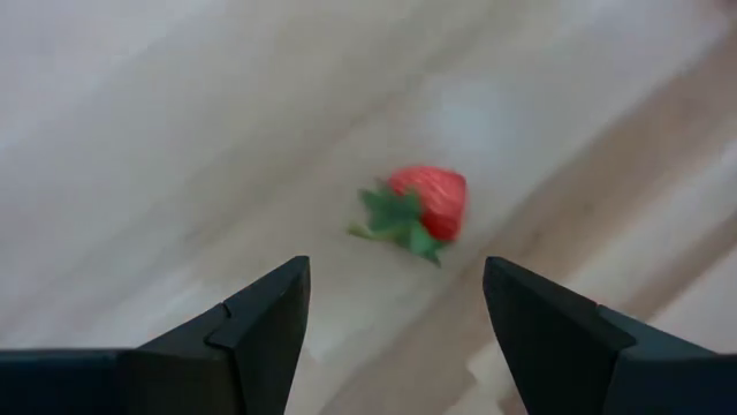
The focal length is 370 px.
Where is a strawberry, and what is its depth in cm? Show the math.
Location: (416, 205)
Endpoints: (366, 190), (461, 223)
Size in pixels = sqrt((461 - 366)^2 + (223 - 190)^2) = 101 px
Real size: about 4.1 cm
Depth = focal length * real size / size in pixels = 370 * 4.1 / 101 = 15.0 cm
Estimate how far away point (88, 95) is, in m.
0.14
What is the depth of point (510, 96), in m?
0.16
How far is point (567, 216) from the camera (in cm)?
16.7
